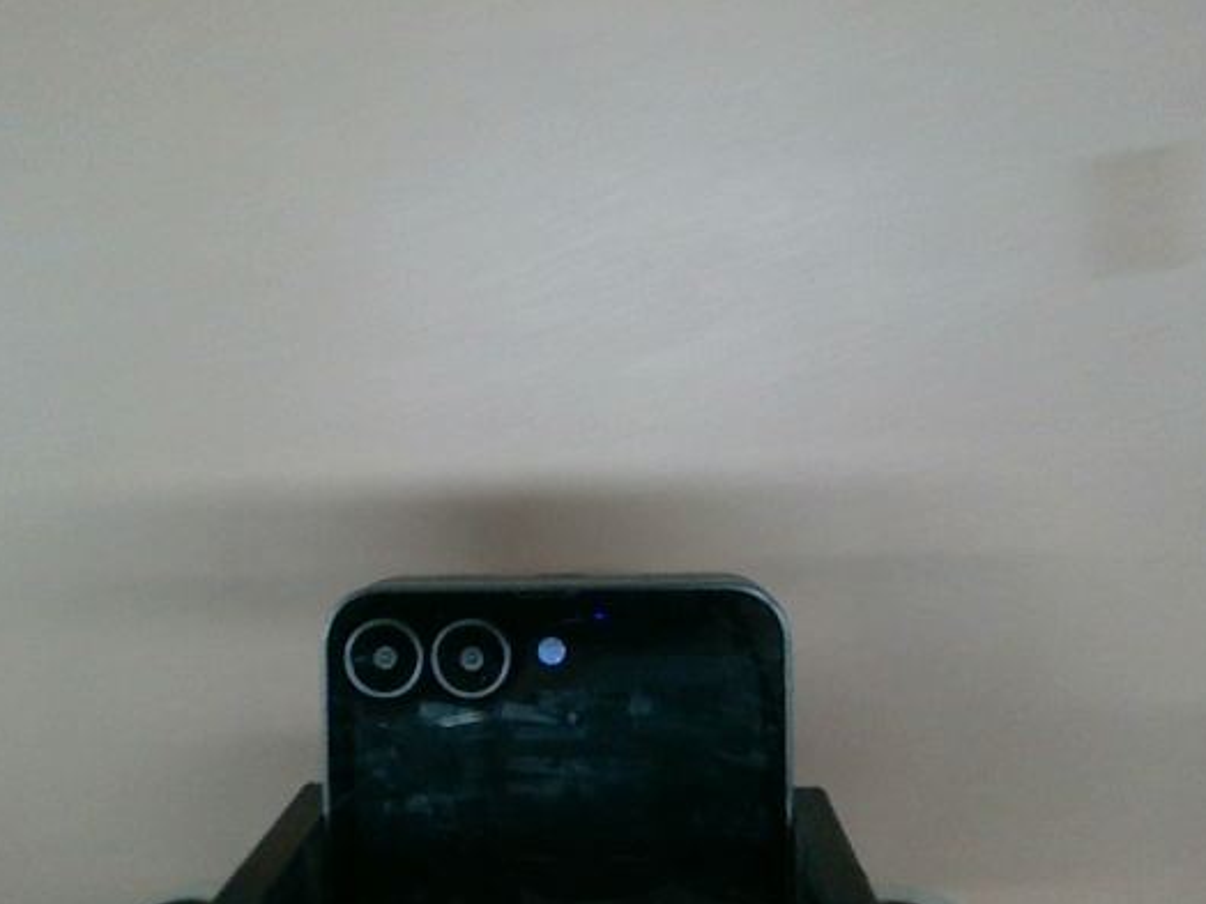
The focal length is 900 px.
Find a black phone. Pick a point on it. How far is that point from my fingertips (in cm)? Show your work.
Where the fingertips would meet: at (563, 818), depth ≈ 16.4 cm
Black phone: at (558, 753), depth ≈ 13.3 cm
Ahead = object depth - fingertip depth = 13.3 - 16.4 = -3.1 cm
Right of the fingertips ≈ 0.1 cm
Down from the fingertips ≈ -2.2 cm
Distance = √(ahead² + right² + down²) = √((-3.1)² + 0.1² + (-2.2)²) = 3.8 cm
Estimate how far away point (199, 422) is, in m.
0.215
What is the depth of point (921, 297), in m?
0.217
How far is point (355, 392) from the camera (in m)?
0.215
